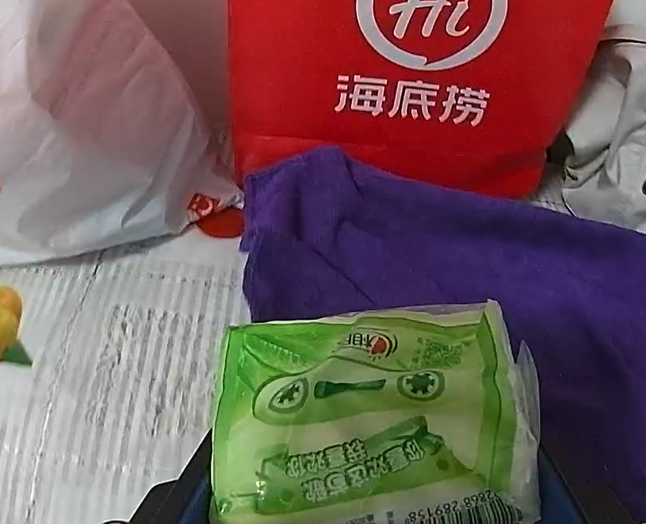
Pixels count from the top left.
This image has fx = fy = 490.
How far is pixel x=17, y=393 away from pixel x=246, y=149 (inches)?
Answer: 8.4
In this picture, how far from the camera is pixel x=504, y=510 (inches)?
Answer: 3.3
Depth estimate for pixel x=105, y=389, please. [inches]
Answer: 9.6
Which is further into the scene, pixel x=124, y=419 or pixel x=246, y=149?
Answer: pixel x=246, y=149
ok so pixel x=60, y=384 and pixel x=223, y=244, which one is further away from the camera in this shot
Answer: pixel x=223, y=244
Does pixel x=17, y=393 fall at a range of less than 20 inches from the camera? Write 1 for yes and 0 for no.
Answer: 1
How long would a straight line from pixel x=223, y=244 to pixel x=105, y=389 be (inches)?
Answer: 4.8
